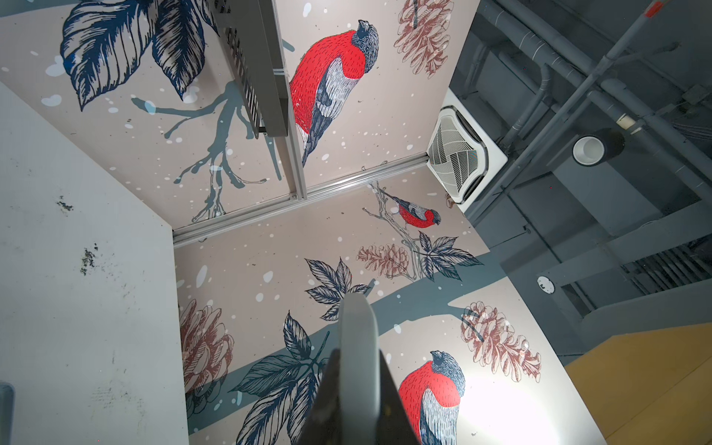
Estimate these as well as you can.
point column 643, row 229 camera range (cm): 144.8
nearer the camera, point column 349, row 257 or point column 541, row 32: point column 349, row 257
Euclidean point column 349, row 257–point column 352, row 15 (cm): 59.5
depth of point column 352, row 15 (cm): 53.1
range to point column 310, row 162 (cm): 81.5
